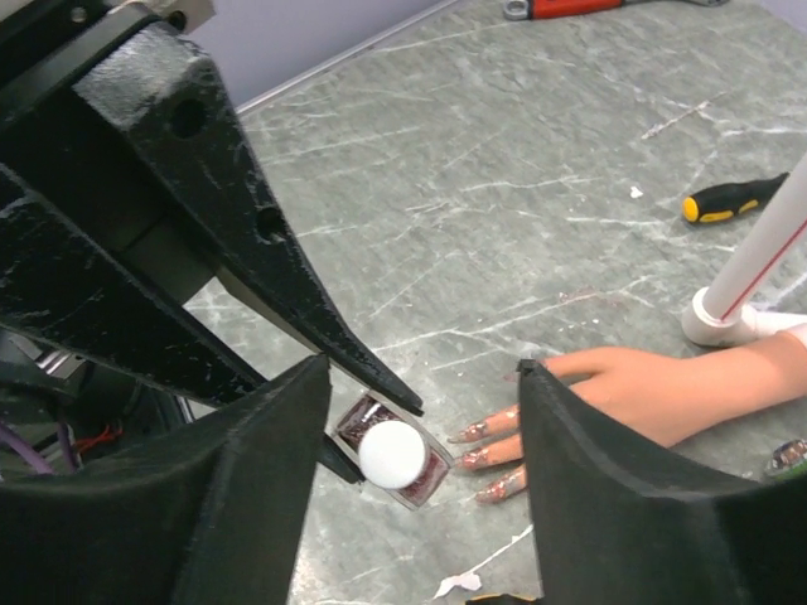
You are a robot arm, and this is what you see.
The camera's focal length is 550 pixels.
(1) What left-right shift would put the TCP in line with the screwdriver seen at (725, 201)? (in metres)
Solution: 0.245 meters to the right
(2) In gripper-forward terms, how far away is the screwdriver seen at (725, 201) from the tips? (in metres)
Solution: roughly 0.278 meters
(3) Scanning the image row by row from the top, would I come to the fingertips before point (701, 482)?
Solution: yes
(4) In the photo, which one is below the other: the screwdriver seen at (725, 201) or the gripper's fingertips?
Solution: the gripper's fingertips
